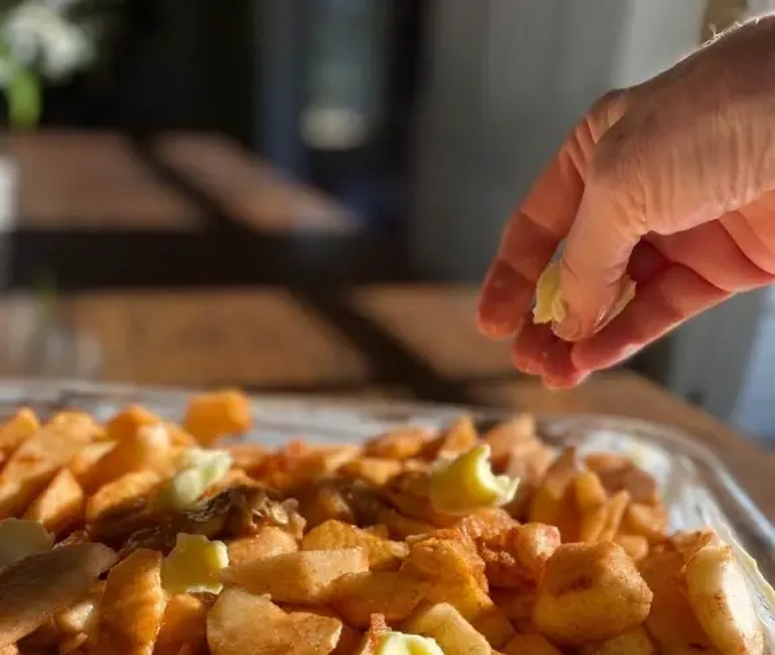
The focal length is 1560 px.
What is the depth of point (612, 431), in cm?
55.9
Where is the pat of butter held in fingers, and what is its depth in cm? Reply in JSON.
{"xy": [557, 306], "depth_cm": 47.7}
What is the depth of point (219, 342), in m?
0.671
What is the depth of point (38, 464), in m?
0.481
